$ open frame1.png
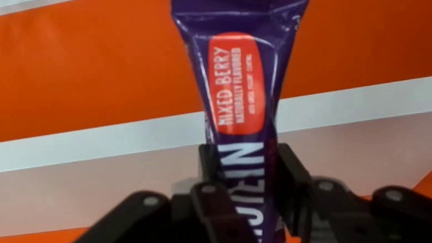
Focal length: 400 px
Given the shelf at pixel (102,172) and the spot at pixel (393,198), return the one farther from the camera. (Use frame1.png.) shelf at pixel (102,172)
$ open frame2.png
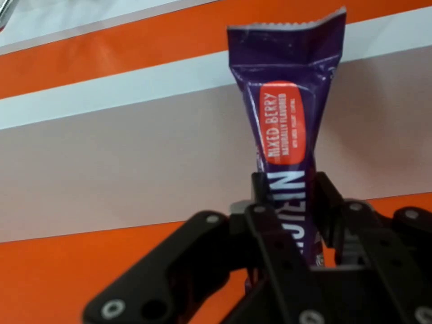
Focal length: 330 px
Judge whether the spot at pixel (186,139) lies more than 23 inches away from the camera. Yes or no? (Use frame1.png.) no
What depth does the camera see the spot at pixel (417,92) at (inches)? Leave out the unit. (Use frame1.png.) 11.1
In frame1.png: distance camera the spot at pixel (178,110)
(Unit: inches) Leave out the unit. 21.9
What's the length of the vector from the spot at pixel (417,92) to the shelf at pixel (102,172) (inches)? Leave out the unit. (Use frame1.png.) 9.1
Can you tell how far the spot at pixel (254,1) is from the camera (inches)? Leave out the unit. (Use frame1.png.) 5.6
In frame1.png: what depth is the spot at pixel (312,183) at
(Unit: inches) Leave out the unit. 5.3
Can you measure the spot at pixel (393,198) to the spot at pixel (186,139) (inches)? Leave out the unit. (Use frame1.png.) 6.8
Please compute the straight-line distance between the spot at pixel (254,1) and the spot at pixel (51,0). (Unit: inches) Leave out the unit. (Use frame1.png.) 24.6
